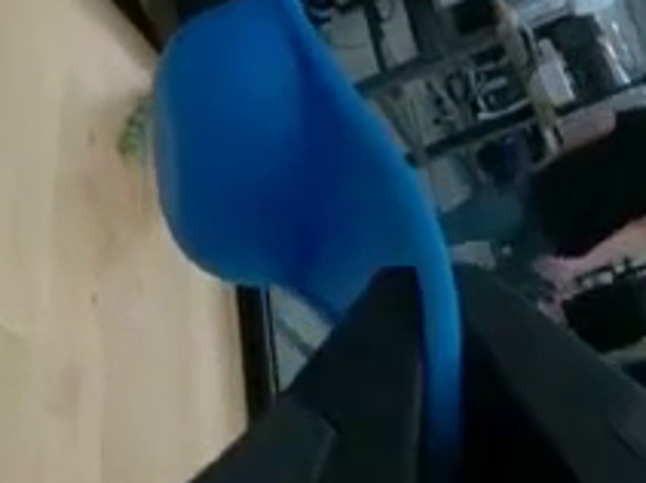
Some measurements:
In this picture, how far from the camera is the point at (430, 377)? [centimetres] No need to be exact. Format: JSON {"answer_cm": 9}
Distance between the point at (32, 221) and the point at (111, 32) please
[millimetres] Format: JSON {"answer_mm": 213}
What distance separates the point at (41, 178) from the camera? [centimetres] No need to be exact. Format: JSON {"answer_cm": 53}
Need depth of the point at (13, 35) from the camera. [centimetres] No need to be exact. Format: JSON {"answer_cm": 55}
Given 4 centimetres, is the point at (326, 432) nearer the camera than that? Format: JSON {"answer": false}
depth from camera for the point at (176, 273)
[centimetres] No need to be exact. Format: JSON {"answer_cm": 64}
